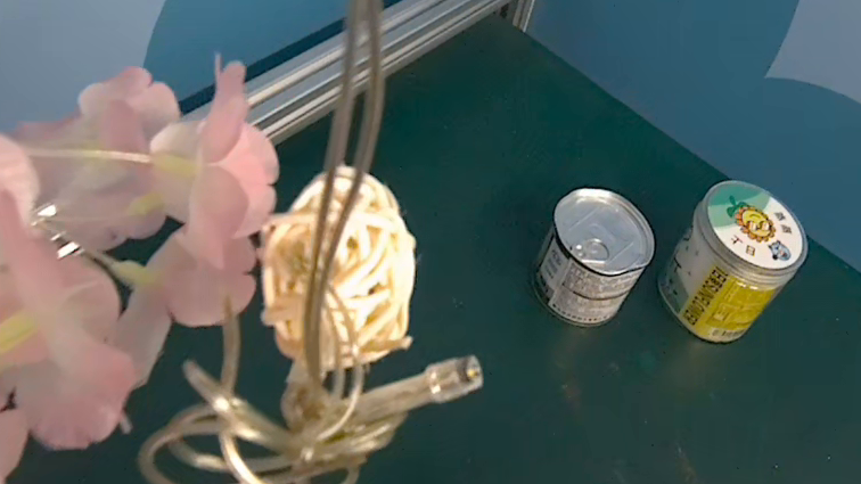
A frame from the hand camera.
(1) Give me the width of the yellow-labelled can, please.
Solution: Just about 7.8 cm.
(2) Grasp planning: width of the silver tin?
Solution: That'd be about 7.1 cm.
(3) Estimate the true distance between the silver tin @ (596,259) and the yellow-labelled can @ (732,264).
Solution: I get 10.2 cm.
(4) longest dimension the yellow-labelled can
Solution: About 11.5 cm, I think.
